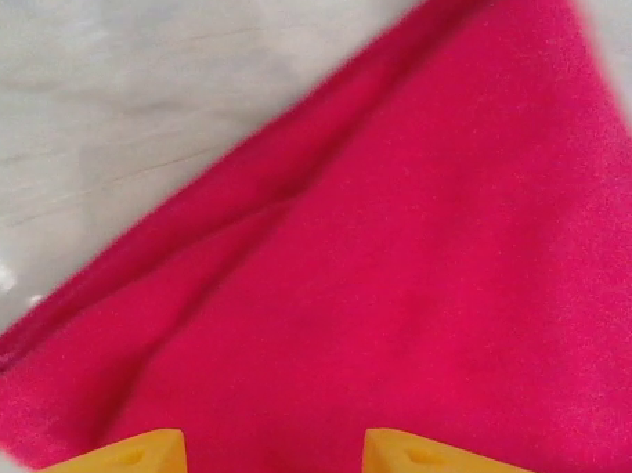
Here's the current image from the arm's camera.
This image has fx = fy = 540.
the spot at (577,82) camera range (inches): 5
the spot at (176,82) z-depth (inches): 4
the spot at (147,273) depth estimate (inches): 5
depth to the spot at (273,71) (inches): 5
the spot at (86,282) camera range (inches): 5
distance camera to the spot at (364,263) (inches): 5
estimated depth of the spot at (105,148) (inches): 4
